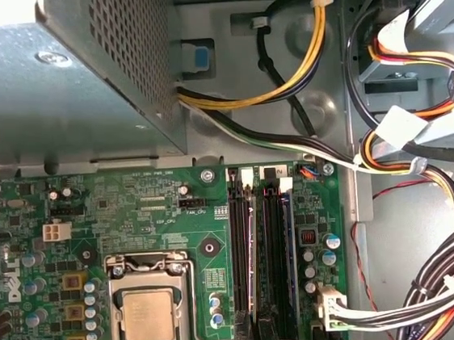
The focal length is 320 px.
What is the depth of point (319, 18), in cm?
13.5
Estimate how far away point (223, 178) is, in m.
0.195
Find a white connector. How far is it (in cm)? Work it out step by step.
Location: (329, 298)
Edge pixels: (331, 286), (333, 330)
Apparent span = √((333 − 331)² + (330 − 286)²) = 44 px
True span ≈ 2.3 cm
Distance from the camera = focal length × true span ÷ apparent span = 320 × 2.3 ÷ 44 = 16.7 cm
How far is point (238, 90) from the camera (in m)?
0.207
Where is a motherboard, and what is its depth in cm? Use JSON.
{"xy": [108, 268], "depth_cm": 19.2}
